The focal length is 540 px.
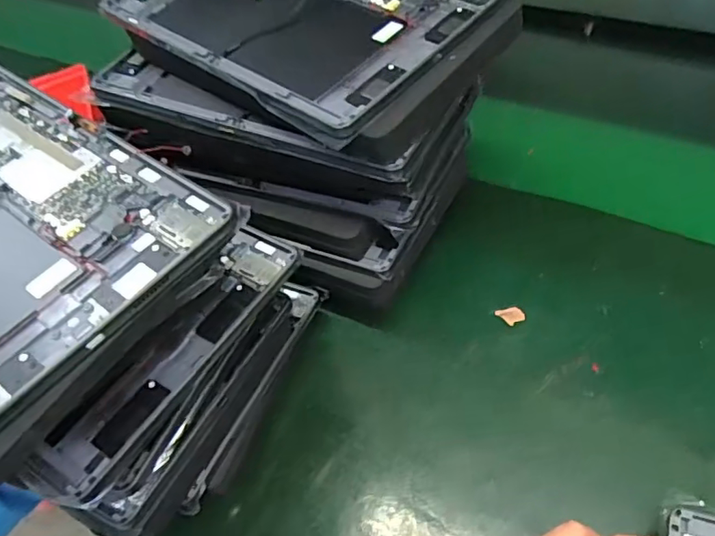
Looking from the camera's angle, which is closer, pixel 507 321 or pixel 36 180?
pixel 36 180

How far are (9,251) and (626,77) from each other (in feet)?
2.152

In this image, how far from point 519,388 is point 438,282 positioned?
0.117 meters

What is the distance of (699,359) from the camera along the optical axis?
1.106 feet

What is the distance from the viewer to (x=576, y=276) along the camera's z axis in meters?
0.402

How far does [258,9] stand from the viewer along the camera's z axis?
406 millimetres

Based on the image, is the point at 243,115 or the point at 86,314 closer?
the point at 86,314

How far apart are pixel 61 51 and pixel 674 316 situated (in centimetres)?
111.1

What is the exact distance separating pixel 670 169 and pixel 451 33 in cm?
27.2

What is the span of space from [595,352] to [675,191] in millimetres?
213

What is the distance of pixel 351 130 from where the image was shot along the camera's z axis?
12.12 inches

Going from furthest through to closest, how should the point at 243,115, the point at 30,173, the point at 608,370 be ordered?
the point at 243,115, the point at 608,370, the point at 30,173

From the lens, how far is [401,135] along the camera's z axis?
315mm

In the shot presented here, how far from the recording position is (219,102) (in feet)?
1.274

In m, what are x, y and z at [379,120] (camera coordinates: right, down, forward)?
(0.015, -0.081, 0.310)

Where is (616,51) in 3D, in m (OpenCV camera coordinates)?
(0.319, -0.262, 0.641)

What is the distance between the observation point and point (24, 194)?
29.9 cm

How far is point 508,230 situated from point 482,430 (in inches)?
7.27

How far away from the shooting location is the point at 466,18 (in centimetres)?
34.9

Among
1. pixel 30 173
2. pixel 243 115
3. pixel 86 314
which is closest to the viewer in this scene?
pixel 86 314

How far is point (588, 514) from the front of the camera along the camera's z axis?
28.9 centimetres

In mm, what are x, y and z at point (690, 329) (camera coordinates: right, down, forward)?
(238, 44, 353)

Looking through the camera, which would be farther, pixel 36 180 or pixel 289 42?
pixel 289 42
